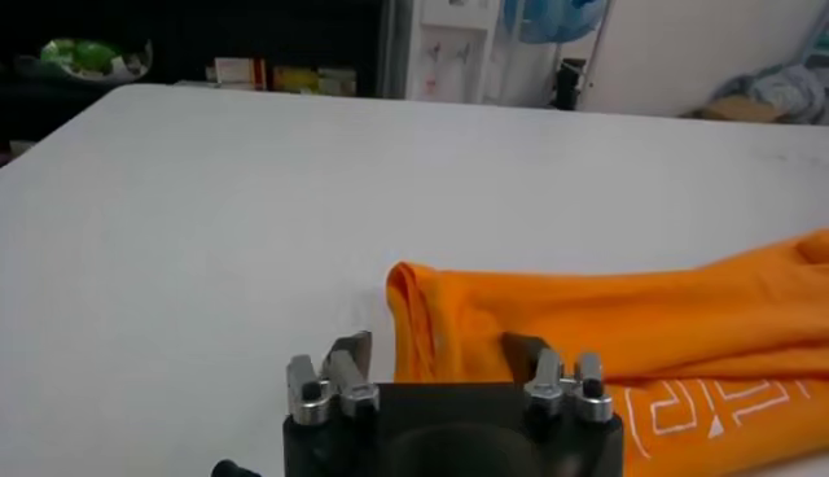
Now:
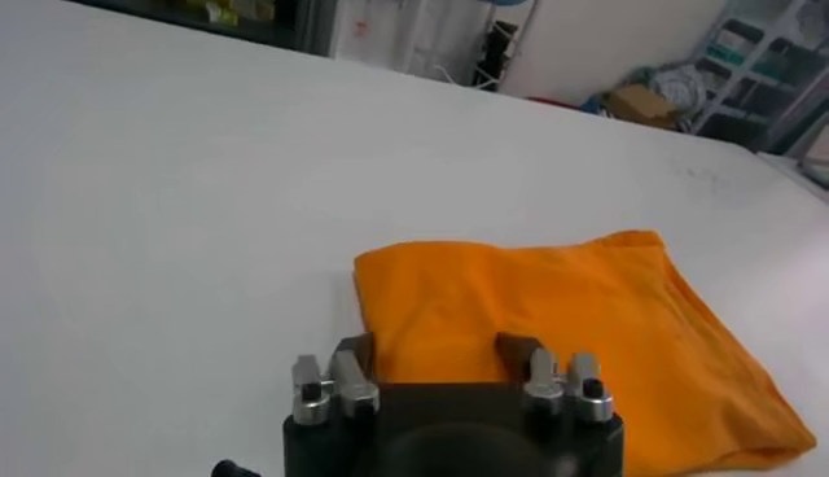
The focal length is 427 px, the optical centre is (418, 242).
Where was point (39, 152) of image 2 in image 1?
[161, 180]
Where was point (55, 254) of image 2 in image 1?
[164, 242]
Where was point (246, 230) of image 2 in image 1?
[306, 222]
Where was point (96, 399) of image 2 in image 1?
[183, 331]
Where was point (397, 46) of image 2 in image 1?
[466, 96]
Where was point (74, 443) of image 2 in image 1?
[167, 357]
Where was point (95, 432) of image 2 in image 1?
[181, 351]
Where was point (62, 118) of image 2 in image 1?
[178, 159]
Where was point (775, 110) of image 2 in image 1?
out of view
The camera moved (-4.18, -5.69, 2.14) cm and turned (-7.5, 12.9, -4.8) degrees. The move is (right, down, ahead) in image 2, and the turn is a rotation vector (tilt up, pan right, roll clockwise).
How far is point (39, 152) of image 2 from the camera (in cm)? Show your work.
In image 1: (161, 180)
Lens distortion: small
Without the rotation = (161, 180) rotated by (7.5, -12.9, 4.8) degrees = (4, 72)
Disparity in y = 72 - 152 = -80 px
Pixels from centre = 72 - 242 = -170 px
Depth = (focal length * move down - pixels from centre * move ahead) / disparity = (427 * (-5.69) - (-170) * 2.14) / (-80) = (-2429.63 - (-363.8)) / (-80) = -2065.83 / (-80) = 25.8 cm
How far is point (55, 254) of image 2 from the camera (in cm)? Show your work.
In image 1: (164, 242)
Lens distortion: small
Without the rotation = (164, 242) rotated by (7.5, -12.9, 4.8) degrees = (10, 150)
Disparity in y = 150 - 254 = -104 px
Pixels from centre = 150 - 242 = -92 px
Depth = (focal length * move down - pixels from centre * move ahead) / disparity = (427 * (-5.69) - (-92) * 2.14) / (-104) = (-2429.63 - (-196.88)) / (-104) = -2232.75 / (-104) = 21.5 cm
